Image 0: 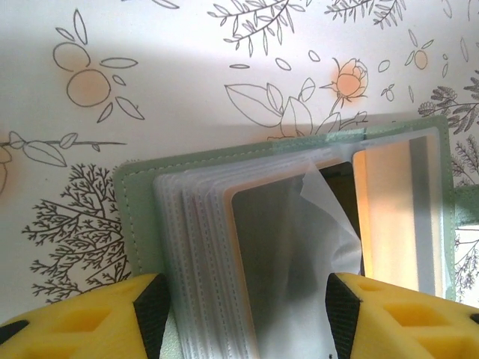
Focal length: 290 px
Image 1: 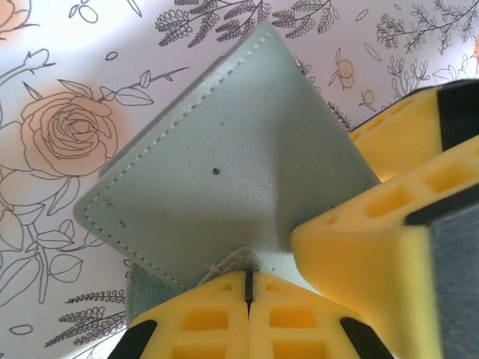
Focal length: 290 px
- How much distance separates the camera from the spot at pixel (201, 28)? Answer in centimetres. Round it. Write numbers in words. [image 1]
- Eleven centimetres.
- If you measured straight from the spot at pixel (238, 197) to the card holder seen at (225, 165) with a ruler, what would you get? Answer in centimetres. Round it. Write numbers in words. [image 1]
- One centimetre.
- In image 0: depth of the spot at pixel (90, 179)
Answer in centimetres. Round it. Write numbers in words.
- Nine centimetres.
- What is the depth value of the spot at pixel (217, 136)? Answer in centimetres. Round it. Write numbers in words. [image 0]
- Eleven centimetres.
